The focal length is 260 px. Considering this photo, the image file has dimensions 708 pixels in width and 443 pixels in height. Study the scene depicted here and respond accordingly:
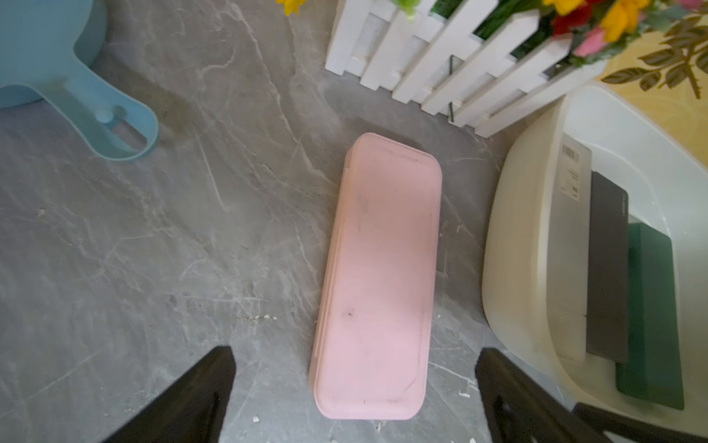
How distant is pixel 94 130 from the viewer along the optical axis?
156 millimetres

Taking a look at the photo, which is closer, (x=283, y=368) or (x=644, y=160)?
(x=283, y=368)

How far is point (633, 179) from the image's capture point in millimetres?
336

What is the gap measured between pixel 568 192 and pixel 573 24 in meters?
0.150

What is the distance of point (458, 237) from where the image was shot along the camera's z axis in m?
0.270

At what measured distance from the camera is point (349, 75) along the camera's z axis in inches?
9.96

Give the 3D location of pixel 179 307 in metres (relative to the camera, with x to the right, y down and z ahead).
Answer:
(-0.122, 0.056, 0.180)

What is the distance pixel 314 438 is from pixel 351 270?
122 millimetres

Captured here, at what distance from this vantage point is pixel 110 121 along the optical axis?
6.13 inches

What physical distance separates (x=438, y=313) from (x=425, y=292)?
1.95 inches

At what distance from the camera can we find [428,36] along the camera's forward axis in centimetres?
19.8

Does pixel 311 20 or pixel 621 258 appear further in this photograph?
pixel 621 258

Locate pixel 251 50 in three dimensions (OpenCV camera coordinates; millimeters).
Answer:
(-91, -141, 223)

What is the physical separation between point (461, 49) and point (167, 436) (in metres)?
0.264

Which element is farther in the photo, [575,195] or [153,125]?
[575,195]

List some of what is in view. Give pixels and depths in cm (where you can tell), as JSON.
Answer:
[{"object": "green case", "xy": [650, 312], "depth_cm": 30.6}, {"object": "box", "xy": [514, 240], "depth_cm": 23.1}, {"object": "pink case", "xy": [379, 279], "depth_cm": 20.2}, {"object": "flower fence", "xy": [438, 64], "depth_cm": 21.8}, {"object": "black case", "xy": [606, 264], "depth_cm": 29.6}, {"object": "blue scoop", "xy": [40, 52]}]

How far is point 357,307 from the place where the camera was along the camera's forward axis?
7.60 inches

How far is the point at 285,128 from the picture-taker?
223 mm
